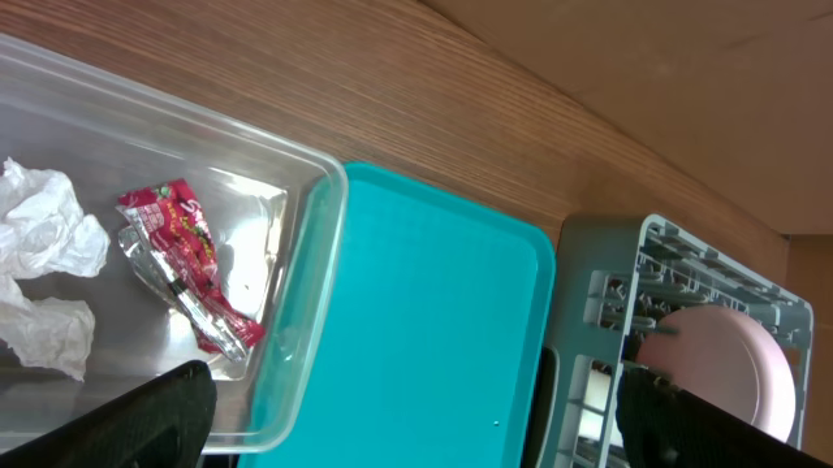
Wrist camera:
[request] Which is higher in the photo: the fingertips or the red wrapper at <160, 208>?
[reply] The red wrapper at <160, 208>
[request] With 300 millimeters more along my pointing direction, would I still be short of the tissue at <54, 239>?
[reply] No
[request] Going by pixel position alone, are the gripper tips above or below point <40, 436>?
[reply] Above
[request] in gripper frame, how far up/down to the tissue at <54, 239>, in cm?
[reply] 4.6 centimeters down
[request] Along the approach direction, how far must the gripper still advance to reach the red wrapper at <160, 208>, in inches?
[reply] 7.5 inches
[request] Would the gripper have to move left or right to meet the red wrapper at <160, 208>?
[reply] Left
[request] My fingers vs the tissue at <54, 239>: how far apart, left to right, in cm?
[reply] 22.8 centimeters to the left
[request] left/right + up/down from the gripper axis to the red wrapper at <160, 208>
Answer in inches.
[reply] 6.8 inches to the left, then 1.4 inches down
